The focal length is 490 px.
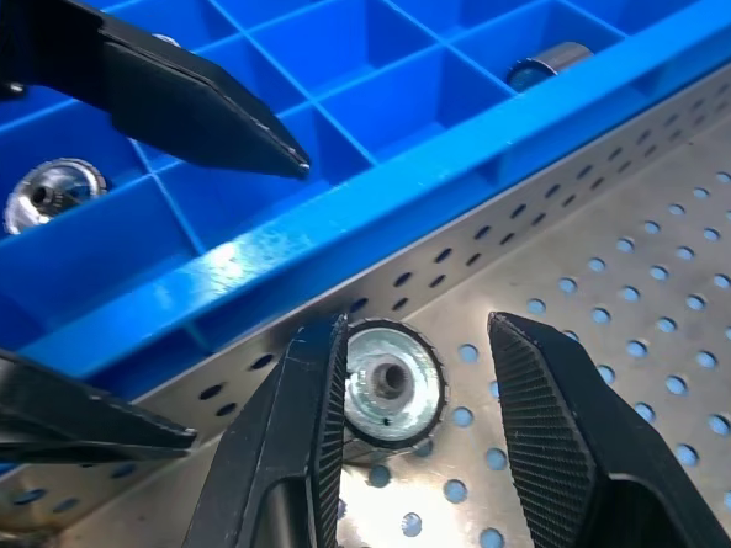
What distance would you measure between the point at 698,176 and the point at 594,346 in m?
0.11

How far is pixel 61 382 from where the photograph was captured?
0.274ft

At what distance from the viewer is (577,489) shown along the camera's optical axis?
64 millimetres

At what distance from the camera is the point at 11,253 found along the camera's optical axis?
0.15 meters

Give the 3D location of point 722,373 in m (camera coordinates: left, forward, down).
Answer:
(-0.131, 0.176, 0.037)

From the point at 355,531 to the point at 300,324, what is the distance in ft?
0.22

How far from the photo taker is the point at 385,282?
15.0 centimetres

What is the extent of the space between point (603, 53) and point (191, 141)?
14.9 cm

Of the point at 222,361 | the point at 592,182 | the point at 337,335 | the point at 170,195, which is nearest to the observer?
the point at 337,335

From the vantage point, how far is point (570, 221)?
0.690 ft

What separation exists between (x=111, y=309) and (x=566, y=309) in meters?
0.16

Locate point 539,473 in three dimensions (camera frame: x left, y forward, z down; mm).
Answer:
(-27, 76, 31)

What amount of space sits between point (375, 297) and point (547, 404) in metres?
0.09

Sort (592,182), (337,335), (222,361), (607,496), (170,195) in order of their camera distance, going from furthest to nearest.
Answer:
(592,182) > (170,195) > (222,361) > (337,335) > (607,496)

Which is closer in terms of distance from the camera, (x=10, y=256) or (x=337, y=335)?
(x=337, y=335)

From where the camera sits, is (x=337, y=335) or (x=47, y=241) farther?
(x=47, y=241)

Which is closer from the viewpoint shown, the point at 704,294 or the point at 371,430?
the point at 371,430

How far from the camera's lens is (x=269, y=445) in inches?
2.47

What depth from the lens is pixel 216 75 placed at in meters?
0.12

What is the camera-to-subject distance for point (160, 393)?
121 millimetres

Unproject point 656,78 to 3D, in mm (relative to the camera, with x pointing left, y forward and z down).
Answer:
(-113, 187, -76)

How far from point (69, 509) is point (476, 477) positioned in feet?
0.41

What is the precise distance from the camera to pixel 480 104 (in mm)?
193
